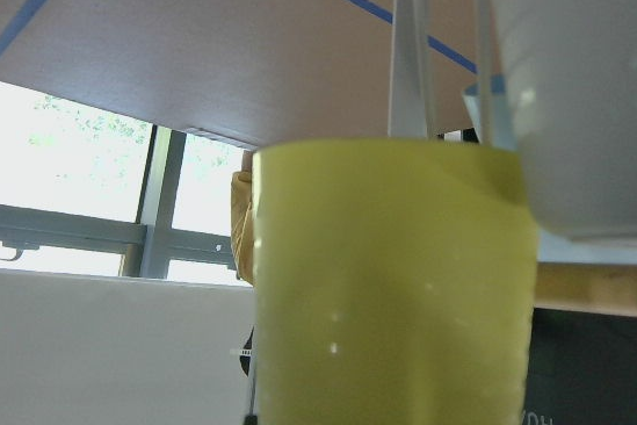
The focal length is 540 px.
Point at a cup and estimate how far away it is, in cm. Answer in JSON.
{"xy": [395, 245], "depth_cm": 9.0}
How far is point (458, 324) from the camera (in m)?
0.09
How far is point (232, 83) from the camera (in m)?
0.50
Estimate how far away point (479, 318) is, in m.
0.09
